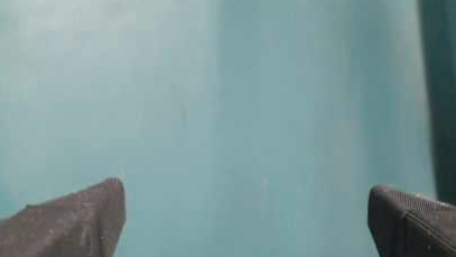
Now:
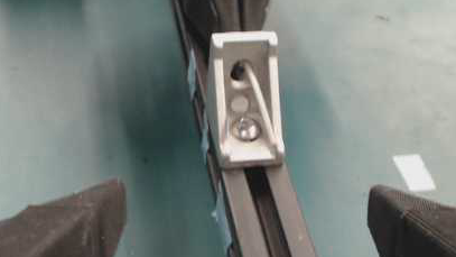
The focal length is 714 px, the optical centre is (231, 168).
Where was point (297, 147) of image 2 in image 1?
out of view
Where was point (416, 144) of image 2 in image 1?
out of view
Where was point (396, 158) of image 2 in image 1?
out of view
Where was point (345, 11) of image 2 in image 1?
out of view
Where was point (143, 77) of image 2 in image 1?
out of view
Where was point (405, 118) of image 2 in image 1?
out of view
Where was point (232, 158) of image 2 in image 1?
out of view
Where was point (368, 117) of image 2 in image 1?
out of view
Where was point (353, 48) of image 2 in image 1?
out of view
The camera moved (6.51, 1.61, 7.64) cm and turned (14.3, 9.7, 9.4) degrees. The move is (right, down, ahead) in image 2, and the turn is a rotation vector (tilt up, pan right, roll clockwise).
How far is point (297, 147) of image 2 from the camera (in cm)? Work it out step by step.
Same point in image 1: out of view, so can't triangulate
Estimated depth ~ 26.9 cm
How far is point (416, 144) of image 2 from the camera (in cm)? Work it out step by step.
Same point in image 1: out of view, so can't triangulate
Estimated depth ~ 27.5 cm
